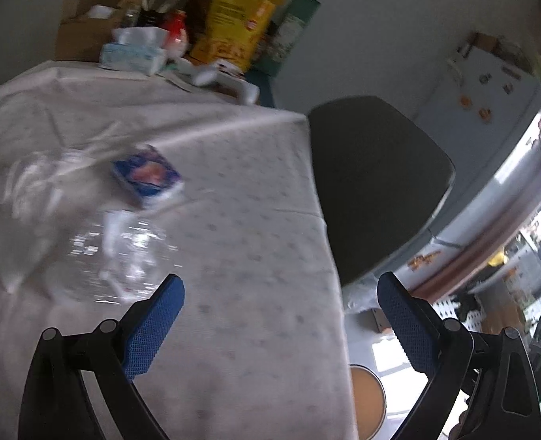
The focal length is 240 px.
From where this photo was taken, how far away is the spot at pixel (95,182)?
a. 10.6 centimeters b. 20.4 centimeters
b.
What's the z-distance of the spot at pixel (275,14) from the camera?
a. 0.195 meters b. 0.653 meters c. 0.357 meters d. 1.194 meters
b.
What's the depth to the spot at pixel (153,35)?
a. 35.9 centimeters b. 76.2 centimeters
a.
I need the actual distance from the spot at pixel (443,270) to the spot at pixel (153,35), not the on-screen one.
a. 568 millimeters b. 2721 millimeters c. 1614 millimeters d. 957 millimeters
c.
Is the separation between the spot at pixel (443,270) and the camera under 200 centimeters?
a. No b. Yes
b.
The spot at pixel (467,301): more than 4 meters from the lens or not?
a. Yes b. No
b.
